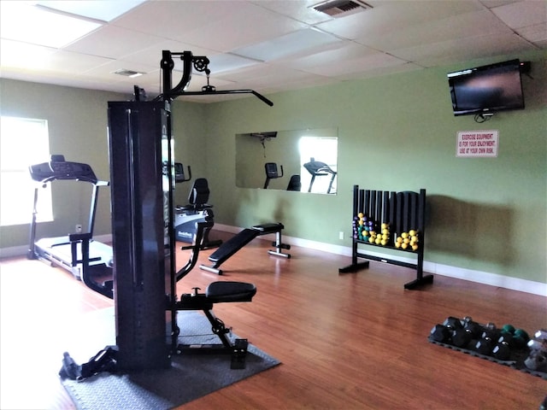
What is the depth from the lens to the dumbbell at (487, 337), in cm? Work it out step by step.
Edge pixels: (490, 323), (482, 355)
Real size across the line of sight ≈ 22.6 cm
Size in the image = √((490 - 482)² + (355 - 323)²) = 33 px
Focal length ≈ 400 px
Distance = focal length × real size / size in the image = 400 × 22.6 / 33 = 273.9 cm
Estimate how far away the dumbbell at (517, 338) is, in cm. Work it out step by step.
Edge pixels: (501, 328), (529, 340)
Real size across the line of sight ≈ 21.5 cm
Size in the image = √((529 - 501)² + (340 - 328)²) = 30 px
Distance = focal length × real size / size in the image = 400 × 21.5 / 30 = 286.7 cm
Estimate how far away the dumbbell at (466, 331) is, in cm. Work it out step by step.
Edge pixels: (465, 318), (465, 347)
Real size across the line of sight ≈ 21.3 cm
Size in the image = 347 - 318 = 29 px
Distance = focal length × real size / size in the image = 400 × 21.3 / 29 = 293.8 cm
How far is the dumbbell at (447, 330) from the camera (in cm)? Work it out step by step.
Edge pixels: (457, 317), (435, 342)
Real size across the line of sight ≈ 23.5 cm
Size in the image = √((457 - 435)² + (342 - 317)²) = 33 px
Distance = focal length × real size / size in the image = 400 × 23.5 / 33 = 284.8 cm
